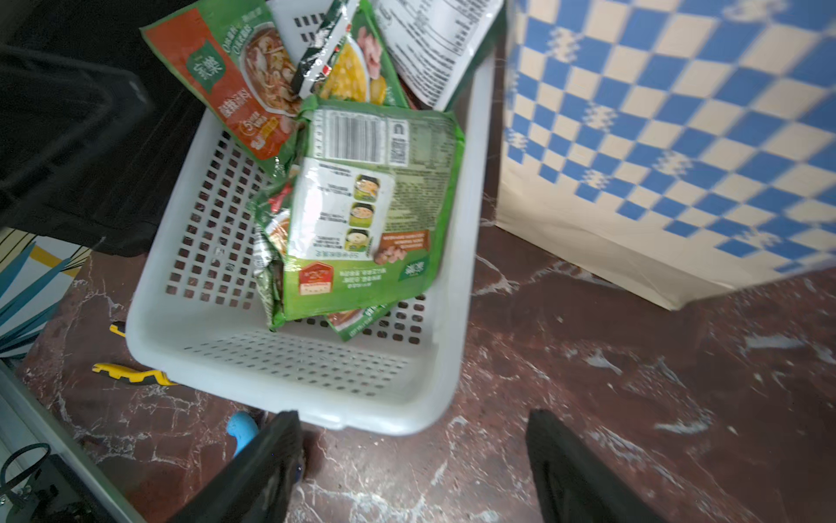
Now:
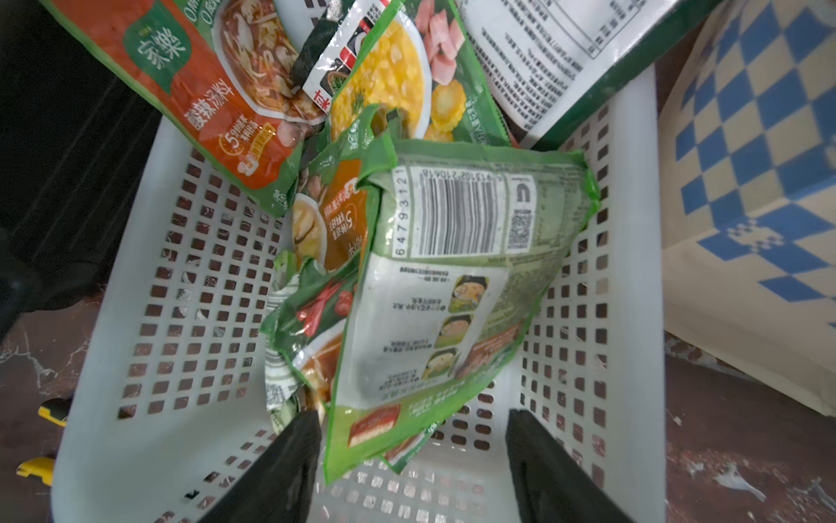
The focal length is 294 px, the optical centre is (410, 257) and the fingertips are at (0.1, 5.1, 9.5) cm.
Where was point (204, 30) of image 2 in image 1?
[234, 57]
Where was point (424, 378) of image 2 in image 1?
[347, 249]
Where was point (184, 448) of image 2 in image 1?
[204, 325]
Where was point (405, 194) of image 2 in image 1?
[320, 122]
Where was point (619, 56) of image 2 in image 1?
[473, 52]
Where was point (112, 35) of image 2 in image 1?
[180, 60]
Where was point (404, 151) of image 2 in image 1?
[324, 103]
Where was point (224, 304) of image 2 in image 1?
[235, 249]
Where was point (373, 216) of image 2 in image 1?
[305, 136]
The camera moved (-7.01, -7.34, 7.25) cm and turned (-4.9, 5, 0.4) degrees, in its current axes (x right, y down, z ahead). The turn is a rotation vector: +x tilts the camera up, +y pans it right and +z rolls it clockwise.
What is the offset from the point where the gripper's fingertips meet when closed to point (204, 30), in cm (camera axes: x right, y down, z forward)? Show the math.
Same point in image 1: (234, 57)
Lens distortion: small, but non-square pixels can throw off triangulation
Depth by eye ≈ 18.8 cm
Right of the camera ≈ -13.2 cm
Down from the camera ≈ -13.6 cm
Offset = (right, down, depth) - fingertips = (-13.2, -13.6, 18.8) - (0.1, 5.1, 9.5) = (-13.3, -18.7, 9.3) cm
Would closing now pinch that exact spot? no
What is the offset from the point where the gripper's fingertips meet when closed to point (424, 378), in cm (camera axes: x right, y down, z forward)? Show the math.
Same point in image 1: (347, 249)
Lens distortion: small
With the camera's turn undone = (347, 249) rotated by (4.9, -5, -0.4) degrees = (319, 224)
Shift in y = 224 - 378 = -154 px
Pixels from centre = 224 - 257 = -33 px
Depth = (focal length · move down - pixels from centre · move ahead) / shift = (294 · (-7.34) - (-33) · 7.25) / (-154) = (-2157.96 - (-239.25)) / (-154) = -1918.71 / (-154) = 12.5 cm
Right of the camera ≈ 0.6 cm
Down from the camera ≈ 4.8 cm
Offset = (right, down, depth) - fingertips = (0.6, 4.8, 12.5) - (0.1, 5.1, 9.5) = (0.5, -0.3, 3.0) cm
Would closing now pinch that exact spot? no
